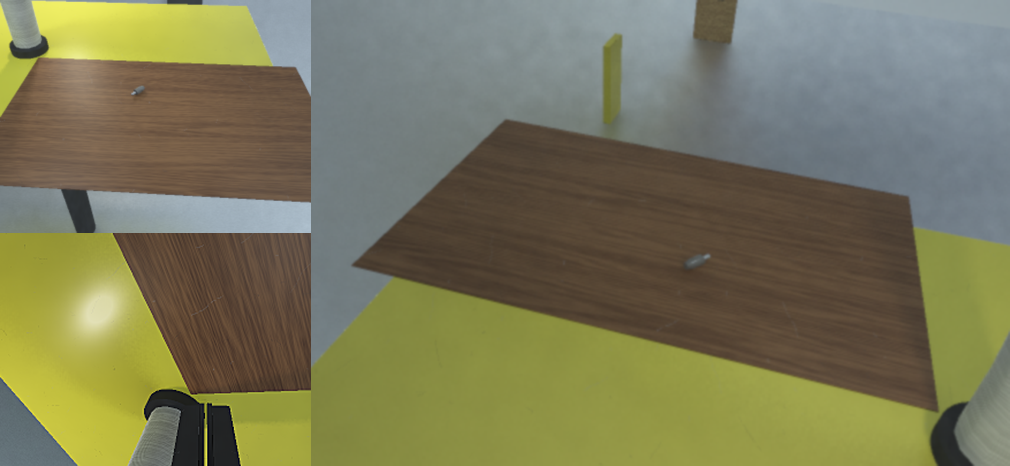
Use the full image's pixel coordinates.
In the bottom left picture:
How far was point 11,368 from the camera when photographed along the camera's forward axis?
0.642 meters

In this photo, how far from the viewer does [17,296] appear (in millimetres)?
519

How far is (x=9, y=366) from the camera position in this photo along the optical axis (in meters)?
0.639

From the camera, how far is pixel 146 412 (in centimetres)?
55.6

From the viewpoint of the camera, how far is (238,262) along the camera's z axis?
1.188 ft
